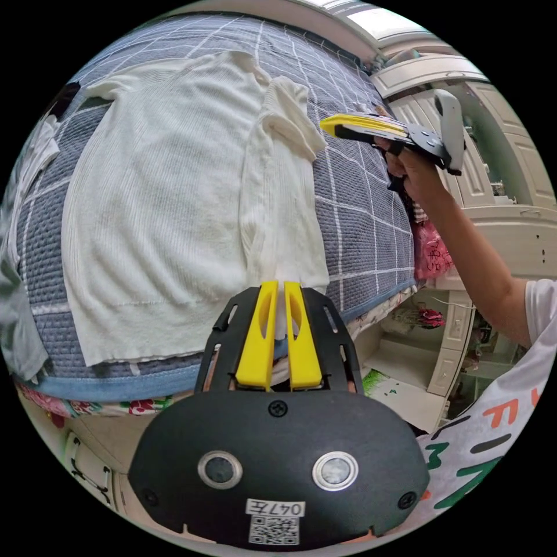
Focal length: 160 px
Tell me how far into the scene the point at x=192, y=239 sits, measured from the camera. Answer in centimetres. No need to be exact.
15 cm
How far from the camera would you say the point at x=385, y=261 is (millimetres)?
431 mm
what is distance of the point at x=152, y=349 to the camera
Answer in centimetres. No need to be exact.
13 cm
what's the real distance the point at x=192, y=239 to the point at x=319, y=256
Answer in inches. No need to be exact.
7 in
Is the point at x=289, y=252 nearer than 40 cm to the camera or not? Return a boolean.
True
